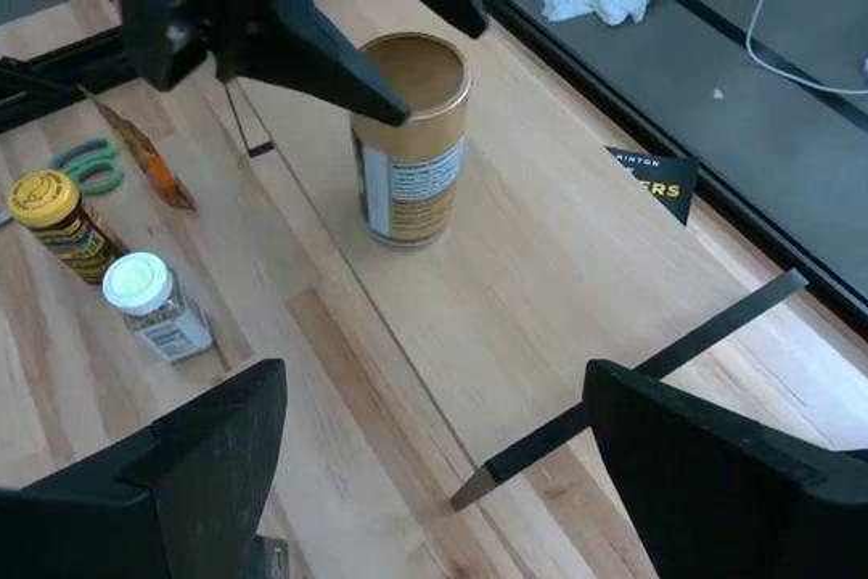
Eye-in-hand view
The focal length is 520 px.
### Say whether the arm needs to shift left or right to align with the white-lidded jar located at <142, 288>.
Left

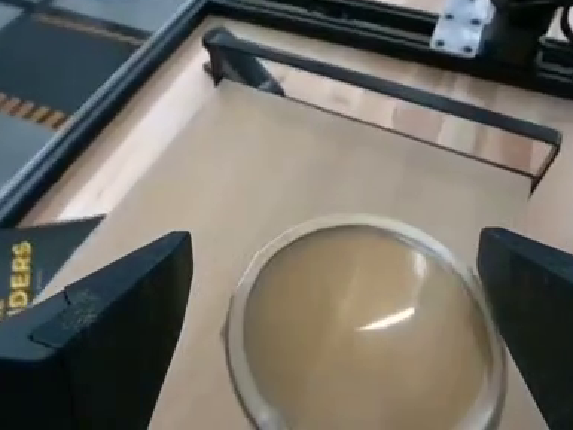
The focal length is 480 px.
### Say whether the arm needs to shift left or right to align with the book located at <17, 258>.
Left

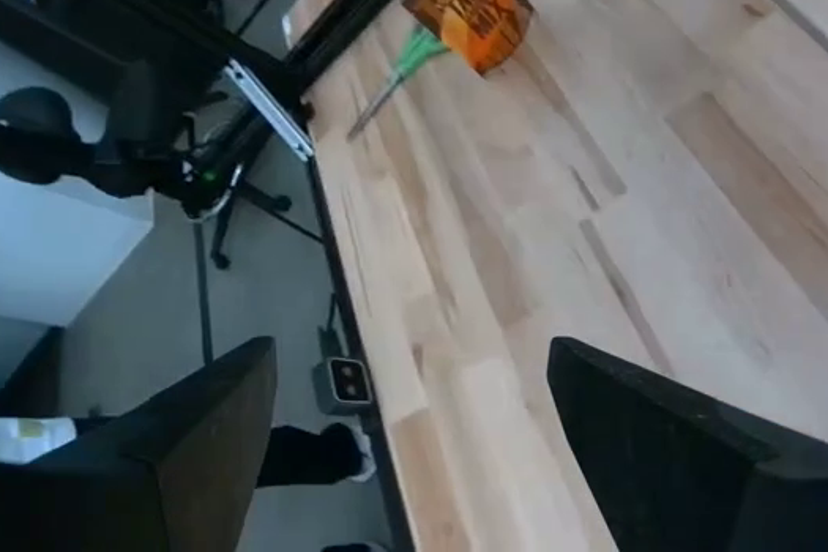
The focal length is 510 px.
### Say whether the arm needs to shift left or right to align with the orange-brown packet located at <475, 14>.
Right

